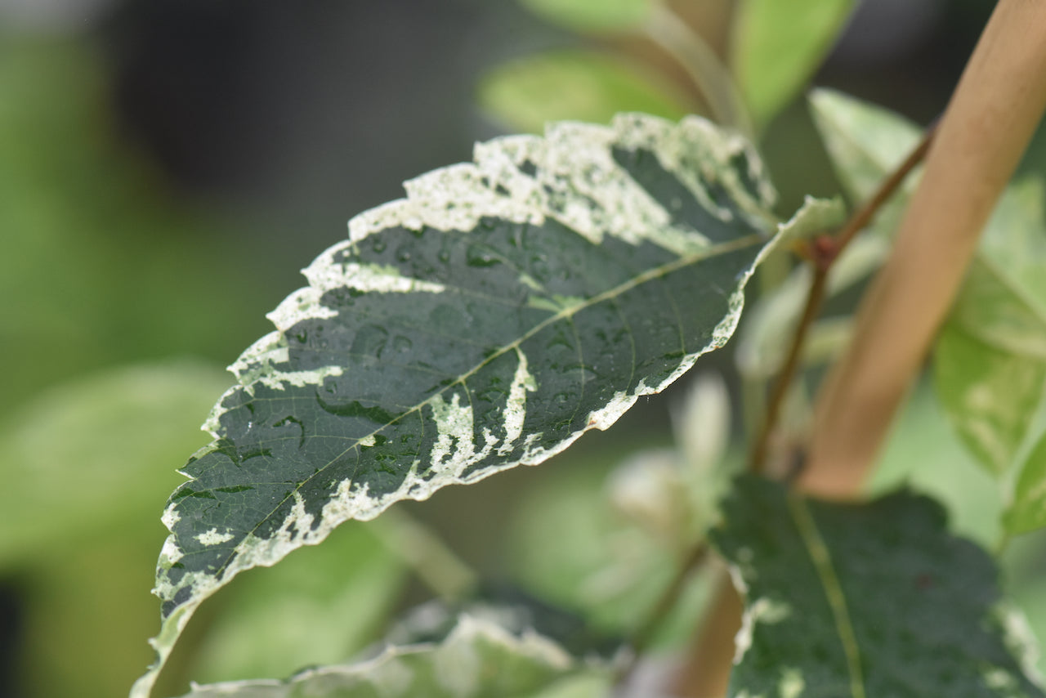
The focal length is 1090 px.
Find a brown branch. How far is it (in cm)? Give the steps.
Pixel: (820, 287)
Opposite edges: (751, 469), (933, 123)
Apparent size = √((933 - 751)² + (469 - 123)²) = 391 px
Real size ≈ 4.0 cm
Distance from the camera = focal length × real size / apparent size = 1090 × 4.0 / 391 = 11.2 cm
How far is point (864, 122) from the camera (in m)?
0.128
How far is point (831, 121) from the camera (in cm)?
12.6
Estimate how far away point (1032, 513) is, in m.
0.116
